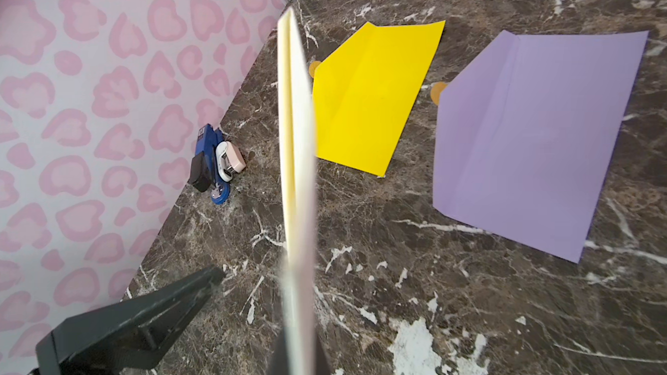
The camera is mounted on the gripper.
- Give the horizontal offset in the image from the fingertips to the purple envelope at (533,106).
- 9.7 in right.
- What is the depth value of the purple envelope?
- Approx. 13.8 in.
